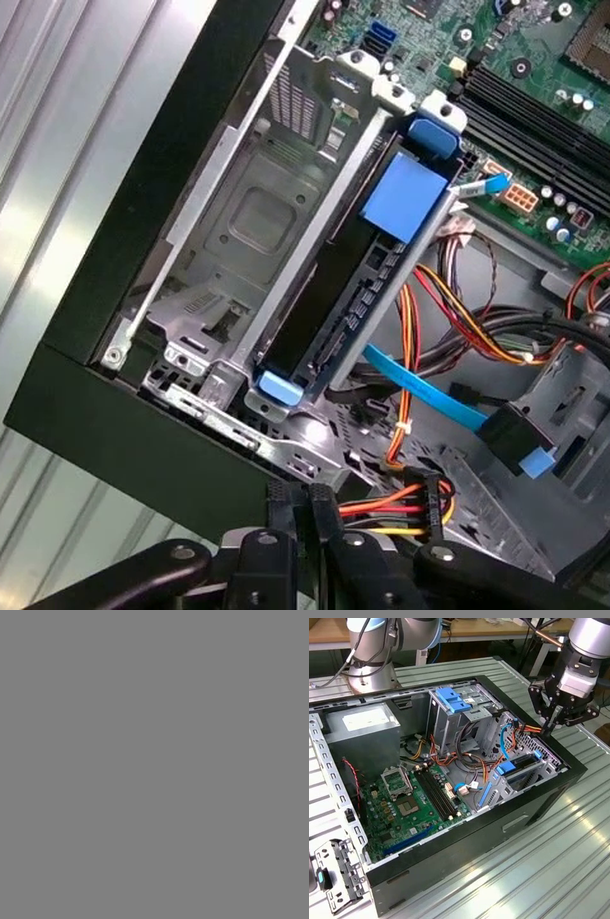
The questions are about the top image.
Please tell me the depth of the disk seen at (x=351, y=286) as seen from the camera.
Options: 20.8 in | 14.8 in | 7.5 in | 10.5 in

7.5 in

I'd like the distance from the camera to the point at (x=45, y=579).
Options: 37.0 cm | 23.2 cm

37.0 cm

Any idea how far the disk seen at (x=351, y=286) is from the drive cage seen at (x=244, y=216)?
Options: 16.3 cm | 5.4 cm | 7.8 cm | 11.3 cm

16.3 cm

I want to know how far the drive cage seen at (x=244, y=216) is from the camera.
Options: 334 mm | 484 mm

334 mm

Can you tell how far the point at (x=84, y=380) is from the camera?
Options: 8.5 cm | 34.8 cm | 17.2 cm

17.2 cm

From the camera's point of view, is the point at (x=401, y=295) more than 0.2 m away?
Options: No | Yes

Yes

